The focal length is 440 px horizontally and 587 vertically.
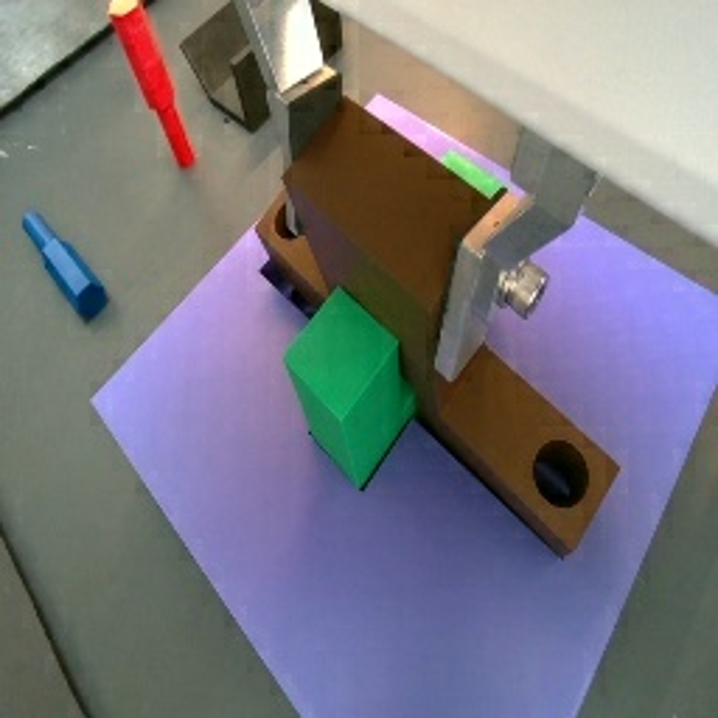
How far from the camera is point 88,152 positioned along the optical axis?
398 millimetres

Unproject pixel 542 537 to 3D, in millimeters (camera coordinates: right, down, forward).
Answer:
(76, 52, 173)

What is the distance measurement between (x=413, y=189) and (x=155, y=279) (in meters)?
0.25

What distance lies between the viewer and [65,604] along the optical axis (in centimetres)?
23.8

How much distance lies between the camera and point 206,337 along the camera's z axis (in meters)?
0.23

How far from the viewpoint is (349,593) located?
0.17 meters

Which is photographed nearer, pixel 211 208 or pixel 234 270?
pixel 234 270

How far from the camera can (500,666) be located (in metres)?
0.16

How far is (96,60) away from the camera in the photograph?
18.08 inches

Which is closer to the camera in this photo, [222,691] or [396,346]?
[396,346]

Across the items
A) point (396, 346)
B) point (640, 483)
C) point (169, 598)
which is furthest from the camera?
point (169, 598)

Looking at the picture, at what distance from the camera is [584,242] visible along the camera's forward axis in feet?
0.75

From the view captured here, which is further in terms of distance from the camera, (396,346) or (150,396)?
(150,396)

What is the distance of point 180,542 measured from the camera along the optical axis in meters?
0.24

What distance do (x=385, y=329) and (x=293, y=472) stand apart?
71 mm

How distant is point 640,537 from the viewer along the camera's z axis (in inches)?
6.77

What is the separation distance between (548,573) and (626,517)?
3.8 cm

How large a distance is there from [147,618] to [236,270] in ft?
0.49

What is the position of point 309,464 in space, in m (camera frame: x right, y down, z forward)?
(-0.018, 0.034, 0.198)

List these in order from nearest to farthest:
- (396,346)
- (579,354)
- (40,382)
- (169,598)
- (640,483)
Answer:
(396,346), (640,483), (579,354), (169,598), (40,382)

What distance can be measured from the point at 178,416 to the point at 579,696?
0.19 m

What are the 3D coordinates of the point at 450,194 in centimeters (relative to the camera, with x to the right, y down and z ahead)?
(3.1, -3.9, 13.5)

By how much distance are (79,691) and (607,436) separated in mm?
270
